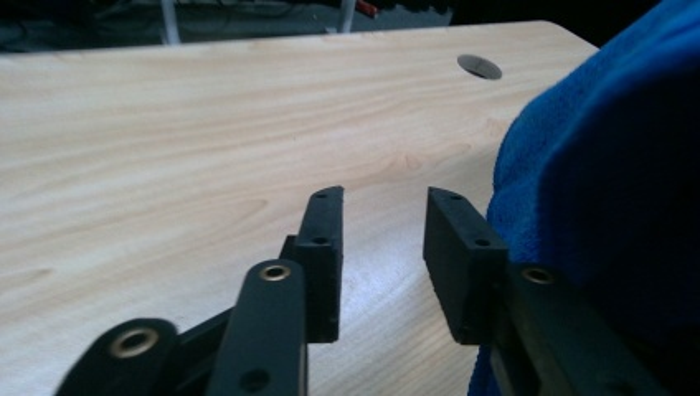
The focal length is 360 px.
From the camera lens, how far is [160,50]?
270mm

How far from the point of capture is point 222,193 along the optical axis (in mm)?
195

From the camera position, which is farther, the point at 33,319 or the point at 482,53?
the point at 482,53

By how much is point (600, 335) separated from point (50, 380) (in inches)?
6.58

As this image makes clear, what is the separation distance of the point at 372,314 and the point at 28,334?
0.445 ft

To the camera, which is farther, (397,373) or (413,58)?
(413,58)

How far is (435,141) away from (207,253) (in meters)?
0.176

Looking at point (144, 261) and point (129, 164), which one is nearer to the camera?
point (144, 261)

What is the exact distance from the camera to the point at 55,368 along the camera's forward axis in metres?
0.128

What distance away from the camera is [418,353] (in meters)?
0.159

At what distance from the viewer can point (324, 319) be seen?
0.077 meters

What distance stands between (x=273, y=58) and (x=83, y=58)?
0.132 metres

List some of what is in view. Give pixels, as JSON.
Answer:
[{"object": "towel", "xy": [580, 175]}]

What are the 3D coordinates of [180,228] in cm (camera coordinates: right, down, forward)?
(-8.3, 1.5, 17.6)

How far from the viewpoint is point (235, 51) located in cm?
28.9

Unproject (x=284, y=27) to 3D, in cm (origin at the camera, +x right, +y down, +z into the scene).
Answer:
(-30.6, -81.8, 171.1)

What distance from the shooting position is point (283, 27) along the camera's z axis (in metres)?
1.705

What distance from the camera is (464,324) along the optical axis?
0.078 m
